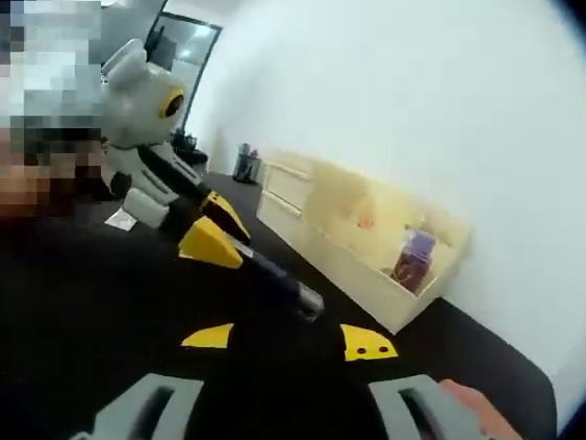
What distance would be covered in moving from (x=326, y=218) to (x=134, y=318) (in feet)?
1.059

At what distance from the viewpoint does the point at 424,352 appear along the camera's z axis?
0.600 ft

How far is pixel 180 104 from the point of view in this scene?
0.144 m

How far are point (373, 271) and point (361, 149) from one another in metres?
0.360

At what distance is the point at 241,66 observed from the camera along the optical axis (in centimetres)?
111.0

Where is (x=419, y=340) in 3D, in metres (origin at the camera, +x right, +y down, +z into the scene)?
(0.156, 0.145, 0.205)

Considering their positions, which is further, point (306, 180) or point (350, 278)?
point (306, 180)

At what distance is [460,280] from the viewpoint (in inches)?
12.43

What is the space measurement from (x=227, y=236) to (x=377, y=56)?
61.6 centimetres

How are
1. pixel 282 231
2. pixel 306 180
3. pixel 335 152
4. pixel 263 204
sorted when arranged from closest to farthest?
pixel 306 180 → pixel 282 231 → pixel 263 204 → pixel 335 152

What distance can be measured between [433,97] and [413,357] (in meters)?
0.484

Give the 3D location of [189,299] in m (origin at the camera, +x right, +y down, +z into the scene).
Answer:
(-0.093, 0.072, 0.174)

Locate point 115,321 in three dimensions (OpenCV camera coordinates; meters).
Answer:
(-0.135, 0.076, 0.112)

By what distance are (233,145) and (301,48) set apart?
58.6cm

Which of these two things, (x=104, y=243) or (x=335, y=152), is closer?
(x=104, y=243)

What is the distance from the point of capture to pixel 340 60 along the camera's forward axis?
1.800 feet

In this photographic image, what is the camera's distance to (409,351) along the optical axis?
18.2cm

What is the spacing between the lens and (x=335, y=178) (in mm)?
355

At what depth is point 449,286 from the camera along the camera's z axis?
33.3 cm

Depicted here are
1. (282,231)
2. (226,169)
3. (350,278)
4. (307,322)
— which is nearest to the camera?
(307,322)

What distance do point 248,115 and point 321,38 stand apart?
50.8 cm

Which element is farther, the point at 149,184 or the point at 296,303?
the point at 296,303

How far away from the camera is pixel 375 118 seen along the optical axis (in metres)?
0.471
